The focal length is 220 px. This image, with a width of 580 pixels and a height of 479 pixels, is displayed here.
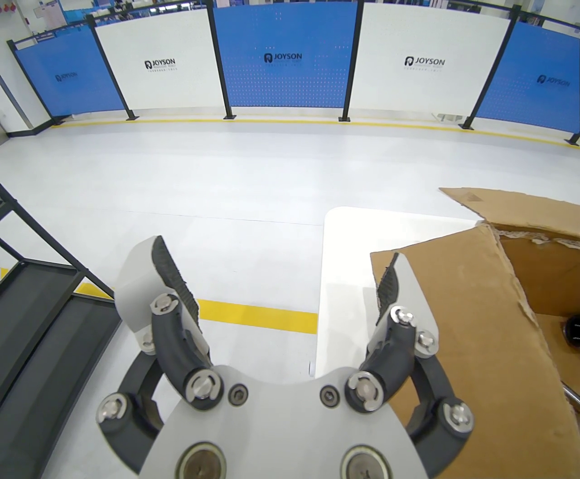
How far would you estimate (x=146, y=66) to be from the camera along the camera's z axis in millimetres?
2474

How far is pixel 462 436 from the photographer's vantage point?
0.06 metres

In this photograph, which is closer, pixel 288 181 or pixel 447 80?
pixel 288 181

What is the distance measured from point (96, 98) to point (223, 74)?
6.312ft

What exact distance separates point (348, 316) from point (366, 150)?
221.1cm

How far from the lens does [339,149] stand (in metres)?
2.15

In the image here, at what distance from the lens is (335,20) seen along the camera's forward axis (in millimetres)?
1977

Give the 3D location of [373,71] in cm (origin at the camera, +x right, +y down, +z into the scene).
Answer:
(99.5, -186.7, 224.6)

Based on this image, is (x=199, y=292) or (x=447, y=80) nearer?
(x=199, y=292)

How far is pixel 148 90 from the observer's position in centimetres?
266.9

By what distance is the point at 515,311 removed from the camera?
0.541ft

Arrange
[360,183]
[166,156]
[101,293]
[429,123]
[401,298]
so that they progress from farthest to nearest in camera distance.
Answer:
[429,123] > [166,156] > [360,183] > [101,293] > [401,298]

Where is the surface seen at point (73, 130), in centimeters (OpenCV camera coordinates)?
(-283.4, -155.0, 273.7)

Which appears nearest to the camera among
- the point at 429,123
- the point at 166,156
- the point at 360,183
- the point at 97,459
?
the point at 97,459

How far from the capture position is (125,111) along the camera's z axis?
2.93 m

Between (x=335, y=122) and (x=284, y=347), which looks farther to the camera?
(x=335, y=122)

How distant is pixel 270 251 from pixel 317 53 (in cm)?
228.6

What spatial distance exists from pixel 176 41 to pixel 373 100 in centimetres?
232.7

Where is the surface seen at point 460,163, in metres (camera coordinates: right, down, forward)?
(1.682, -0.766, 1.957)

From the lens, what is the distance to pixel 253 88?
8.269 ft

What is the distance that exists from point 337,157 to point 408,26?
1.48m

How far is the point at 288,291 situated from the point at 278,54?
255.3 centimetres

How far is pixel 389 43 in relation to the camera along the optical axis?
205.2 centimetres
